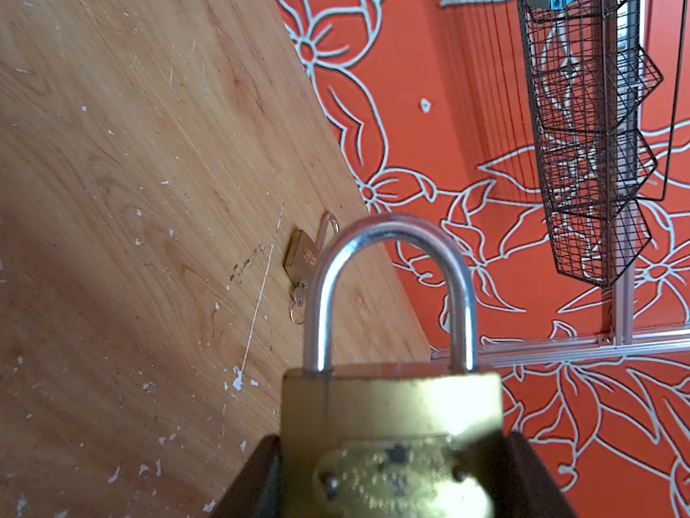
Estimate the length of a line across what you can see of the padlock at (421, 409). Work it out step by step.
True size ≈ 4.6 cm
Edge pixels: (281, 405), (502, 412)
Size in the image = √((502 − 281)² + (412 − 405)²) = 221 px
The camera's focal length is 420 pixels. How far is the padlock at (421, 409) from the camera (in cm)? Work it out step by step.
Distance from the camera = focal length × true size / size in the image = 420 × 4.6 / 221 = 8.7 cm
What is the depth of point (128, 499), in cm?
23.2
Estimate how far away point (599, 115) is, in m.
0.559
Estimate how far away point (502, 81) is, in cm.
57.3
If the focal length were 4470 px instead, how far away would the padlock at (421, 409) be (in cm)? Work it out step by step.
Distance from the camera = focal length × true size / size in the image = 4470 × 4.6 / 221 = 93.0 cm
